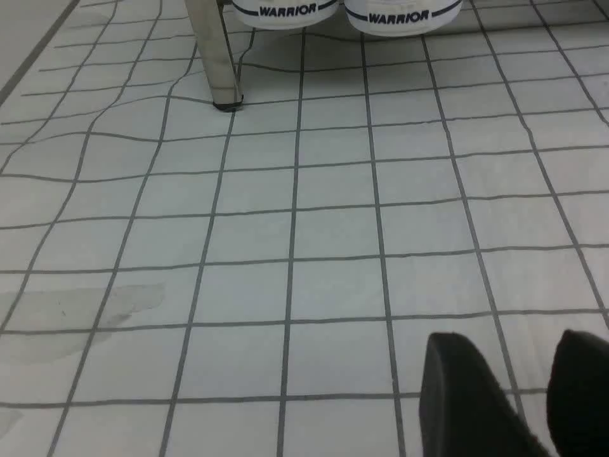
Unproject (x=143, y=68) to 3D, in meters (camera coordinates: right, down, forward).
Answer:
(-0.131, -0.130, 0.464)

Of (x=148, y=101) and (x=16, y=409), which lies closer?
(x=16, y=409)

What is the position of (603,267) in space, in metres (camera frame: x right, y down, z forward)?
(0.139, 0.018, 0.273)

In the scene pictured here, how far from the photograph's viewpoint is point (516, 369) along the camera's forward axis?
24.0cm

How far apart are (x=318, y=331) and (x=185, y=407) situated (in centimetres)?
6.7

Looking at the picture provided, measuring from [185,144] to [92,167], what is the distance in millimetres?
62

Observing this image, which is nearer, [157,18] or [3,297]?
[3,297]

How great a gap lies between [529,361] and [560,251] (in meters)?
0.07

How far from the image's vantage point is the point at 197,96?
0.42 metres

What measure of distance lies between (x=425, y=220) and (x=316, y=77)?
0.17 m

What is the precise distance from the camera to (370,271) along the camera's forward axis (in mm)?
286

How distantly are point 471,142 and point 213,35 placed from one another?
0.18m

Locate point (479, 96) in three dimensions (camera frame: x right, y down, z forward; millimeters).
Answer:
(116, -88, 387)

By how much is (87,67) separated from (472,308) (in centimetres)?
37.6

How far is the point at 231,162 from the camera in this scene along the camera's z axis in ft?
1.19

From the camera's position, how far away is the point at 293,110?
39.7 centimetres

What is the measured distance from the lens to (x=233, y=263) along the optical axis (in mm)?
300

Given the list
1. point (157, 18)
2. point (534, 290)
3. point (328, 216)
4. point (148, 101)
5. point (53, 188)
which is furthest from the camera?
point (157, 18)

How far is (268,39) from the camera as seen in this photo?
0.48 m

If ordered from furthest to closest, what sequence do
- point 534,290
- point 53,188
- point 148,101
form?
point 148,101 > point 53,188 > point 534,290

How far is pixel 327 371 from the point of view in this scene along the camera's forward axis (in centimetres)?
24.8

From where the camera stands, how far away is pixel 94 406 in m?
0.25
